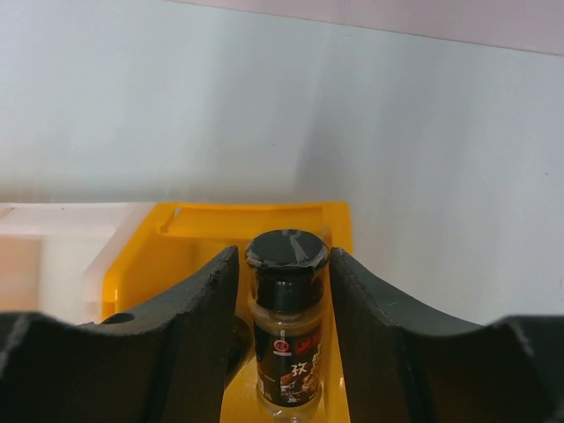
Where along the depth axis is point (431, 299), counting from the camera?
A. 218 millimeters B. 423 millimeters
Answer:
A
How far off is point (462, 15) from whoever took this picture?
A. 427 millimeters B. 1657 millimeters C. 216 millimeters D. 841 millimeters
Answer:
C
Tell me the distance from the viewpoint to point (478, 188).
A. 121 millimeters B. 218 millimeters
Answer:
B
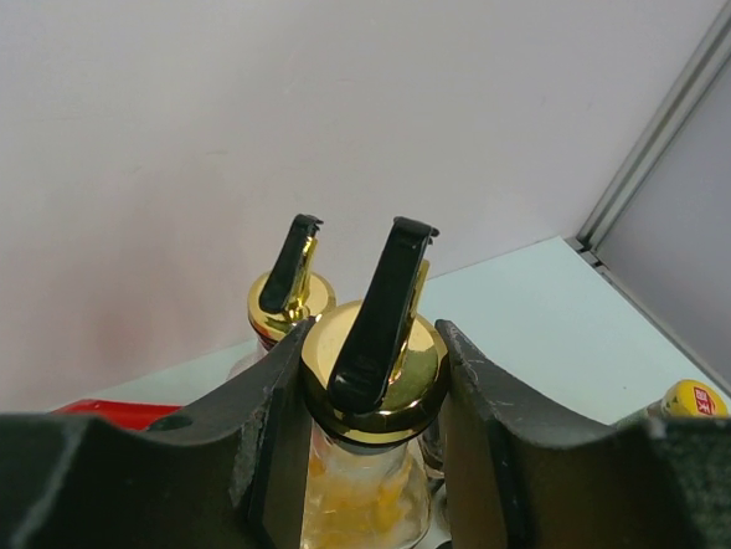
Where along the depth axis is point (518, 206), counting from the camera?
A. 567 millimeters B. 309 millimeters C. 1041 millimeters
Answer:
A
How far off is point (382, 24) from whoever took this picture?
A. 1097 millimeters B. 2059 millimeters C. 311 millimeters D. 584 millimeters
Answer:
C
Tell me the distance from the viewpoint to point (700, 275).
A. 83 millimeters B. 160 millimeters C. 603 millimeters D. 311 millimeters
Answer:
C
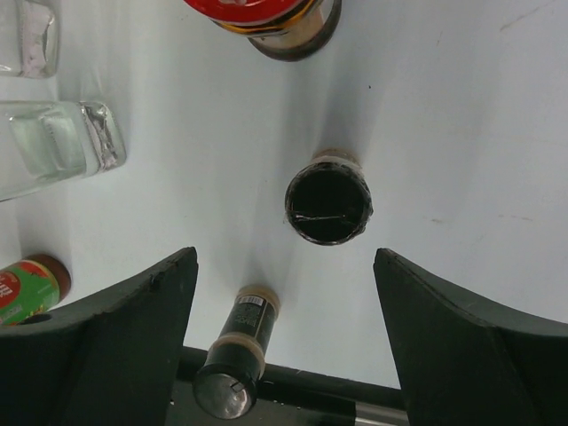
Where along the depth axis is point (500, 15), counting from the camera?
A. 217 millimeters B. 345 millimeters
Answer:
A
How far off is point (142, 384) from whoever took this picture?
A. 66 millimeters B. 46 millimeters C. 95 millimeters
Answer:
C
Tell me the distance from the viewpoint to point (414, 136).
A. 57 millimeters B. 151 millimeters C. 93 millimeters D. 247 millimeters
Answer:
D
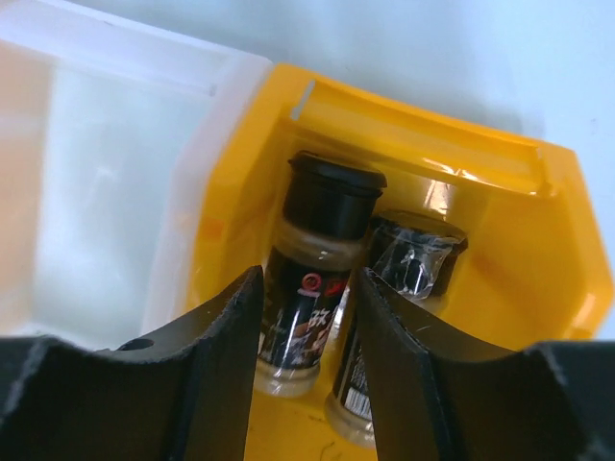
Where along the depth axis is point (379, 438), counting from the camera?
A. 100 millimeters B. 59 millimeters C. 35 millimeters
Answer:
A
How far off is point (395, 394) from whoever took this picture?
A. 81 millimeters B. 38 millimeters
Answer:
A
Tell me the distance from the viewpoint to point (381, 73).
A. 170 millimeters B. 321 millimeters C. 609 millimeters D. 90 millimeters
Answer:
A
